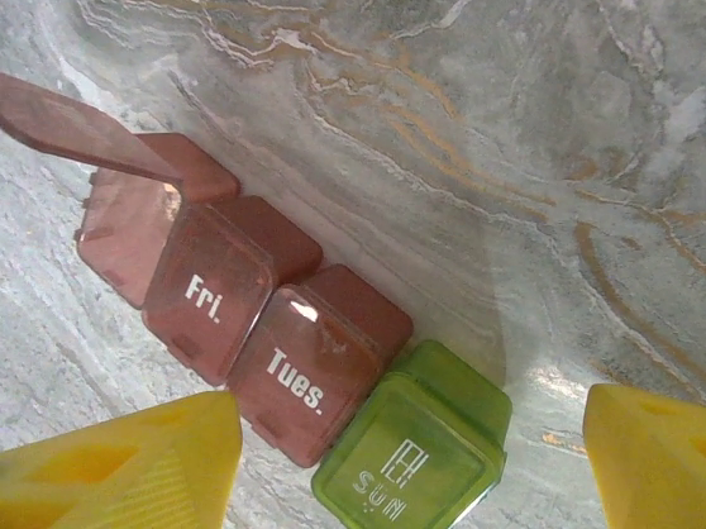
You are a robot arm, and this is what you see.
distance from camera to the container at (272, 338) (metres): 0.11
the container at (272, 338) estimated length (metres): 0.04
object width the container at (272, 338) (metres): 0.03
